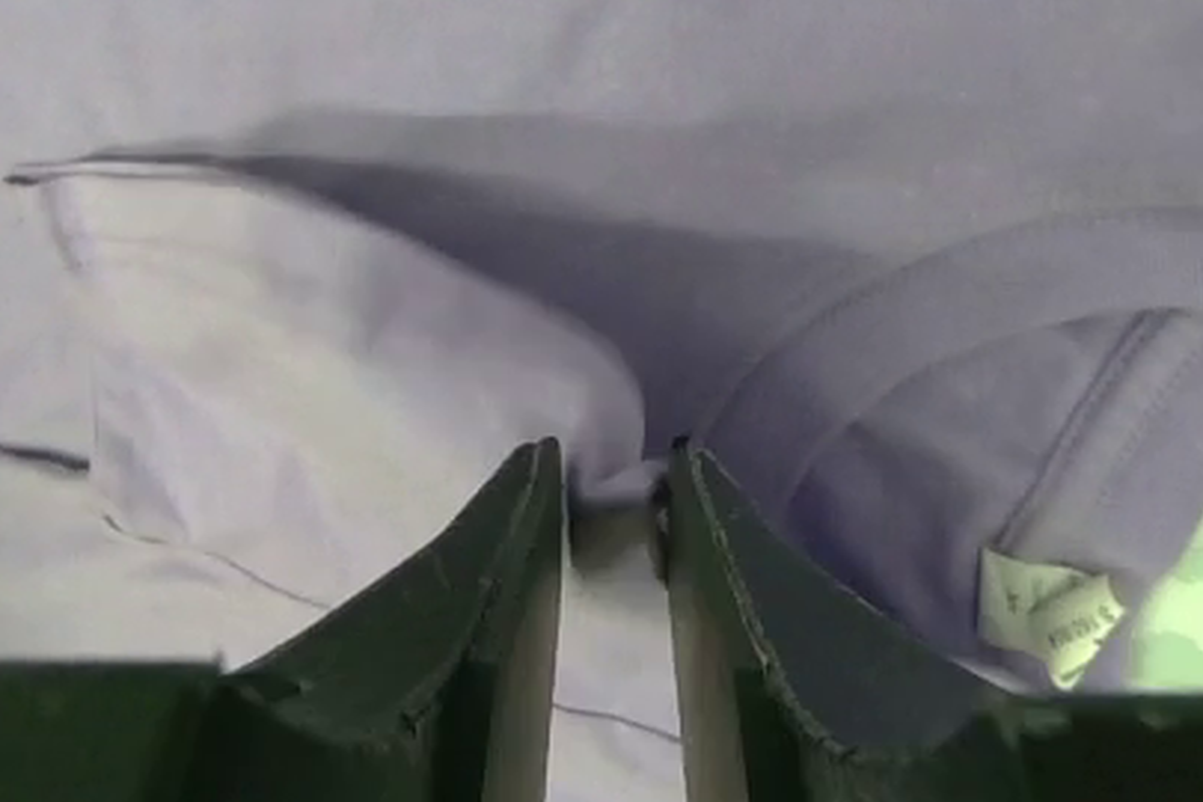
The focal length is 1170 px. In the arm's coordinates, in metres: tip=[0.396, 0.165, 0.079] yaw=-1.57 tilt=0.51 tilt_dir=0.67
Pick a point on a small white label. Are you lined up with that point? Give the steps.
Small white label: at (1055, 616)
Where the gripper would land: (742, 250)
Offset right in the image ≈ 0.063 m
Offset up in the image ≈ -0.059 m
Image right, in the arm's axes = (cos(yaw), sin(yaw)) = (cos(-1.57), sin(-1.57)) = (0.001, -1.000)
Image up, in the arm's axes = (-sin(yaw), cos(yaw)) = (1.000, 0.001)
Move = offset right × image right + offset up × image up = 0.063 × (0.001, -1.000) + (-0.059) × (1.000, 0.001) = (-0.059, -0.063) m
New position = tip + move = (0.396, 0.165) + (-0.059, -0.063) = (0.337, 0.102) m
Length of the move = √((-0.059)² + (-0.063)²) = 0.086 m
Lined up (within 0.02 m)? 0.086 ≥ 0.02, so no
